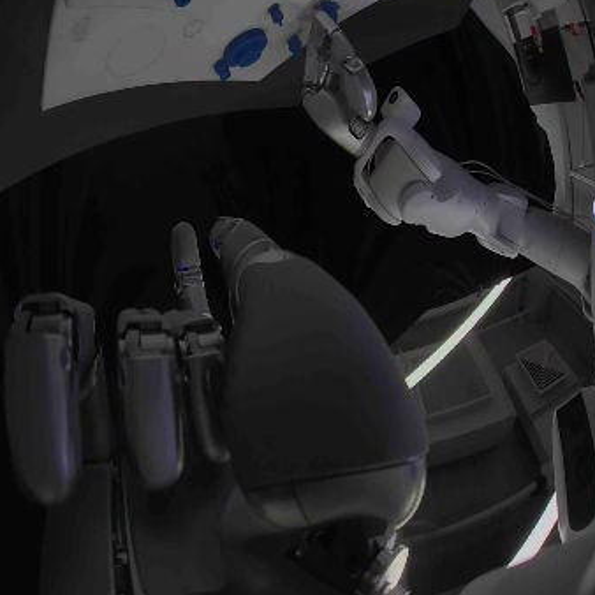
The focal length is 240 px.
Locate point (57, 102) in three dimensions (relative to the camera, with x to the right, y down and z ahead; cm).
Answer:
(-22.1, -15.5, 11.5)

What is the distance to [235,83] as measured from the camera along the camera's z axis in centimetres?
36.4

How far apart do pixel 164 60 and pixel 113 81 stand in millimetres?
62

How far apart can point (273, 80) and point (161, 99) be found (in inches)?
11.31

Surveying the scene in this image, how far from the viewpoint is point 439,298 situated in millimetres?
1389

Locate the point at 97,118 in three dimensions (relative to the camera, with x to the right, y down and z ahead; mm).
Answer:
(-246, -188, 194)

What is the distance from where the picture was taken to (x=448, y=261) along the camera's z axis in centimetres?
127.4

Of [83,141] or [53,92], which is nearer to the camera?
[53,92]

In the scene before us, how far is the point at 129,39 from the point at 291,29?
0.238 m

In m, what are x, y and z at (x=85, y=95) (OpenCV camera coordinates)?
(-0.209, -0.172, 0.141)

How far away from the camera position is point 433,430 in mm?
2092

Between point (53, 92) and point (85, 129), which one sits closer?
point (53, 92)

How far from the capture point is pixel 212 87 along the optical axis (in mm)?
325

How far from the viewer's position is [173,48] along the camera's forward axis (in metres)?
0.176

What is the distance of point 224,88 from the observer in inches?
14.22

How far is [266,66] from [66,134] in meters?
0.350

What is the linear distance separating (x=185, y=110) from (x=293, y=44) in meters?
0.214

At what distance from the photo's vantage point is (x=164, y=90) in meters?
0.246

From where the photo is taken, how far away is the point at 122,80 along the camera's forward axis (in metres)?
0.166

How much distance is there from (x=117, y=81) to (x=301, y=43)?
0.296 meters
